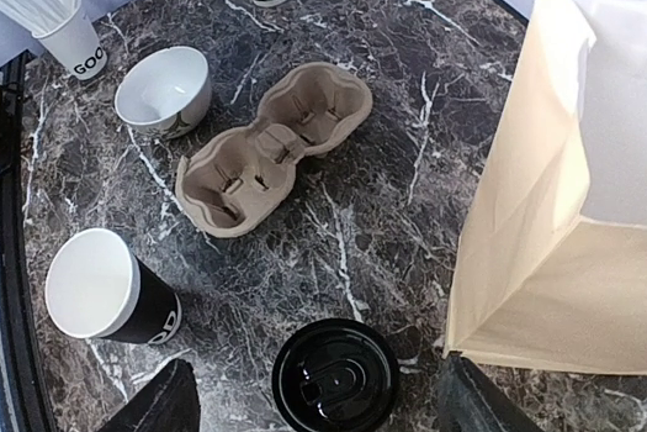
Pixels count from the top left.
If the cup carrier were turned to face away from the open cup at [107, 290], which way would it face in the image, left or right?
Right.
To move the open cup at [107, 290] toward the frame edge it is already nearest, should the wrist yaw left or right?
Right.
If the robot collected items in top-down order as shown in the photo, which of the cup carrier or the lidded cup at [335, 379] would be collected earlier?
The cup carrier.
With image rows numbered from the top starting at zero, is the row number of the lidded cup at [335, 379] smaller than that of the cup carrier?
No.
